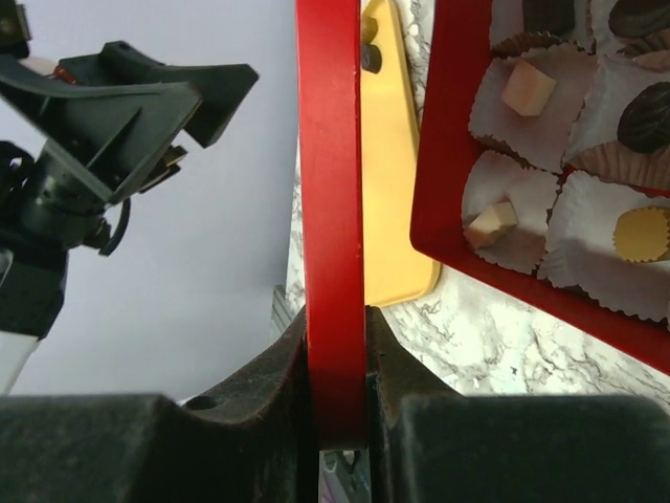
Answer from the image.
The vector from the surface at [34, 91] to the surface at [557, 125] has a length of 0.30 metres.
The estimated distance from the surface at [371, 64] to the surface at [244, 318] is 0.56 metres.
The surface at [233, 332] sits 0.88 metres from the camera.
From where the picture was taken, the surface at [557, 125] is about 0.26 metres away.
In this image, the depth of the surface at [371, 64] is roughly 0.47 metres.
